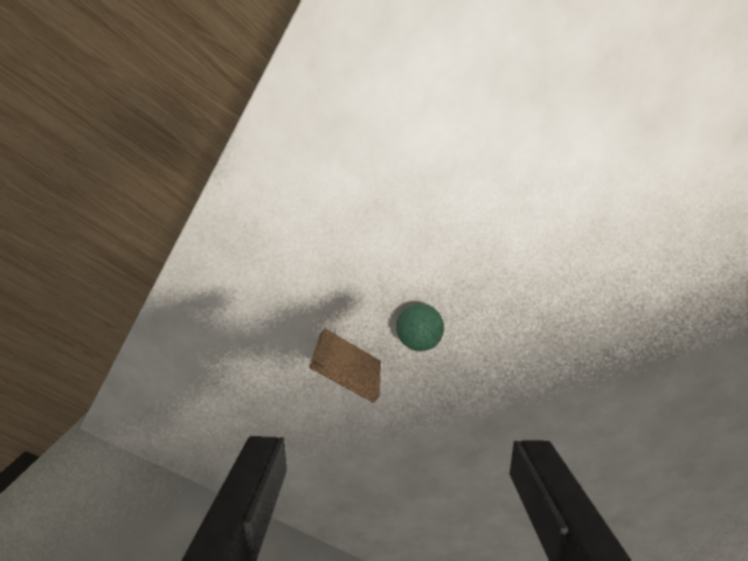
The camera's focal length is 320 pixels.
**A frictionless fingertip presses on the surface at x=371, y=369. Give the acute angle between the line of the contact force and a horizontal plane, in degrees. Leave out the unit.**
0

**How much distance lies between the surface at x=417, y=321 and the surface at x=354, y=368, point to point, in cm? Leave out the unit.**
10.3

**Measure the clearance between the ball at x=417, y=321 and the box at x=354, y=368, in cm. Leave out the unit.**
5.9

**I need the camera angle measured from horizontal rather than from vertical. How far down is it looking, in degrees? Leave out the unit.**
64

